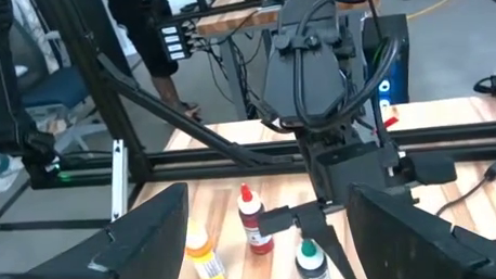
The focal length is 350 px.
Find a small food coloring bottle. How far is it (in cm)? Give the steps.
Pixel: (312, 262)
Edges: (299, 274), (327, 266)
Size in the image = sqrt((327 - 299)**2 + (274 - 266)**2) = 29 px
Physical size ~ 3.2 cm
Depth = focal length * physical size / size in the image = 350 * 3.2 / 29 = 38.6 cm
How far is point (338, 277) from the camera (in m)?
0.441
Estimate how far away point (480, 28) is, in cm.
278.6
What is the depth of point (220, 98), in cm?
266.3
